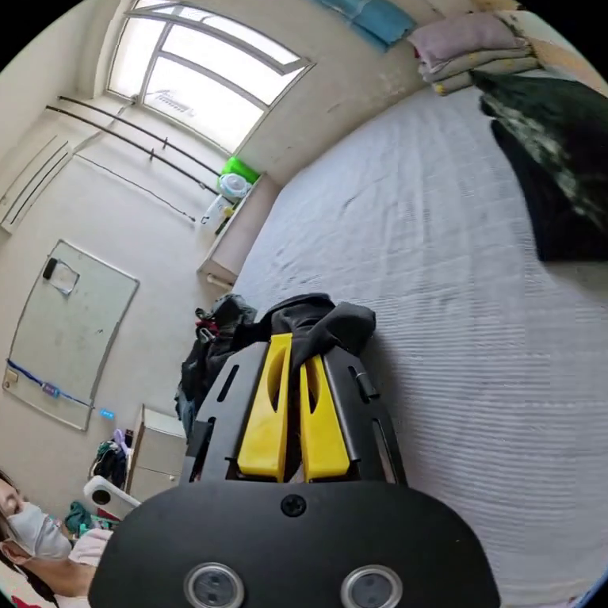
pixel (151, 276) range from camera	5.9 feet.
pixel (491, 377) z-depth	0.9 feet.
camera range to pixel (288, 229)	4.6 feet.
pixel (151, 276) → pixel (288, 229) length	4.6 feet.
depth of pixel (231, 148)	7.8 feet.
3D dist pixel (491, 377) to pixel (231, 148)	10.6 feet.
pixel (158, 282) rearward offset from pixel (254, 276)	1.3 feet.
